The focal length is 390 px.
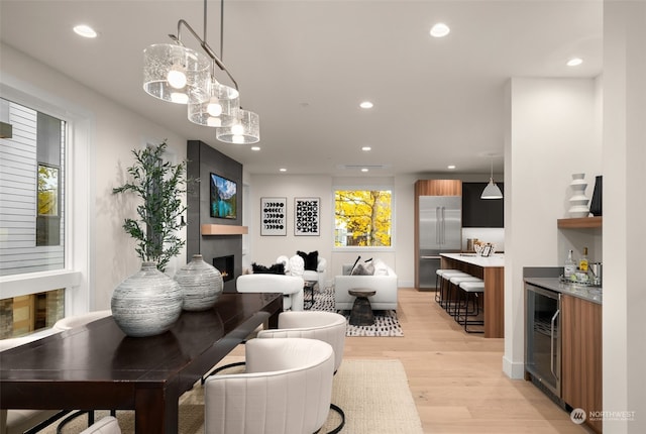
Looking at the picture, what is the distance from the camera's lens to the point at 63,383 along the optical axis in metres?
1.26

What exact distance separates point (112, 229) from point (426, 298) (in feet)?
18.0

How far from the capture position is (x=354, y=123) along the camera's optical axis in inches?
190

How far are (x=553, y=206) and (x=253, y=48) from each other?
2.78 meters

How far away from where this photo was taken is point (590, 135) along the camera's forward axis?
3.32m

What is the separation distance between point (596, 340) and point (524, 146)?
5.53 feet

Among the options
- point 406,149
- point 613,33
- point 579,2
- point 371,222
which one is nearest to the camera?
point 613,33

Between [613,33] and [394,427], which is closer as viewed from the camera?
[613,33]

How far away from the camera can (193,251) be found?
18.5 ft

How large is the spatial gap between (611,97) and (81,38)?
3283 mm

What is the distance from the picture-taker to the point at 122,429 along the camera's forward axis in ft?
8.08

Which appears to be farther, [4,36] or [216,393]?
[4,36]

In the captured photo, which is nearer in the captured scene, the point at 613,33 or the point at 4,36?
the point at 613,33

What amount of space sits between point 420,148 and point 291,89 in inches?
125

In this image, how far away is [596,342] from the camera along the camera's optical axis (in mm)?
2318

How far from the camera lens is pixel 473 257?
605 cm

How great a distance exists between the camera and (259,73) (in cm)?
331

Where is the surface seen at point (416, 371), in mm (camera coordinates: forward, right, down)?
(3488, 838, 1391)

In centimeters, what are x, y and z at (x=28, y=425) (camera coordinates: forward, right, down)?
(165, -125, 88)

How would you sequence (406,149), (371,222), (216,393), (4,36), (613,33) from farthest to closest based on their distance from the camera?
(371,222)
(406,149)
(4,36)
(613,33)
(216,393)

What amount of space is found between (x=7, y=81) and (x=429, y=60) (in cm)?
316

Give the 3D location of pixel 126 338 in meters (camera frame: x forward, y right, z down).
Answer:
(1.78, -0.90, 0.56)

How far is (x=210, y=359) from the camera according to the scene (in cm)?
163
